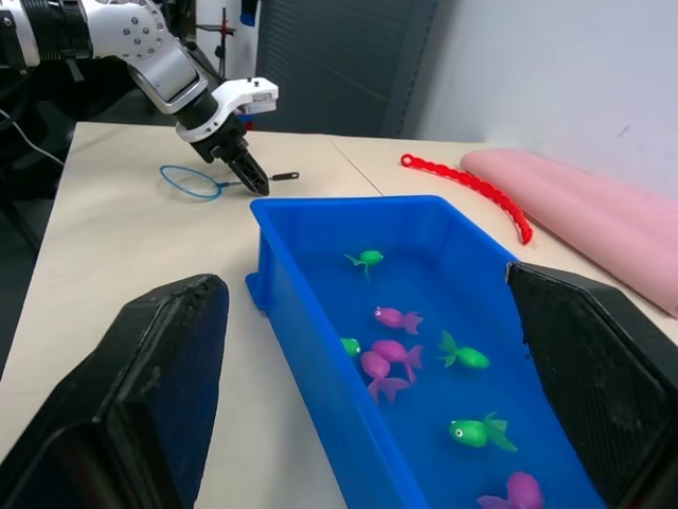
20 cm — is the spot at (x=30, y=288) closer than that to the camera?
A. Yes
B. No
B. No
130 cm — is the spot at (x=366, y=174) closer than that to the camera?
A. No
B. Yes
B. Yes
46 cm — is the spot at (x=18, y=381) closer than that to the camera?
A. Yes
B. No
A. Yes
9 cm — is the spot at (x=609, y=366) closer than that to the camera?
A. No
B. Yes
B. Yes
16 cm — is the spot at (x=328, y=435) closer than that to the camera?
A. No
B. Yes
A. No
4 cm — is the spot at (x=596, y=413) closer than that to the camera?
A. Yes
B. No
B. No
